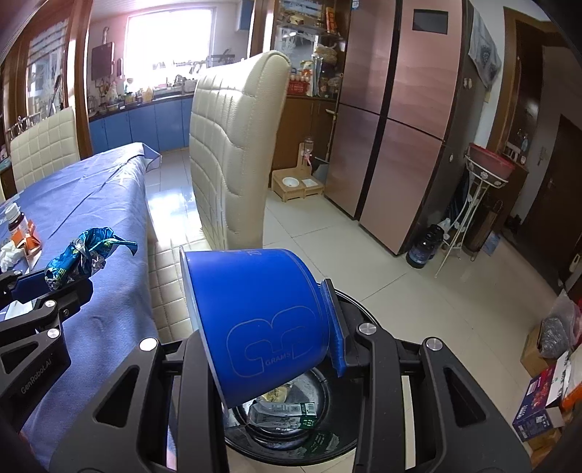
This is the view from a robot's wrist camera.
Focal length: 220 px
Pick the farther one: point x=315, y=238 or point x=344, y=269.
point x=315, y=238

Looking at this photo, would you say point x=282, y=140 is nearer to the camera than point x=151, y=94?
yes

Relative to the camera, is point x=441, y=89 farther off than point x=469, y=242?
no

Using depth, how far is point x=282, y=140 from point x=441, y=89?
~1.27 meters

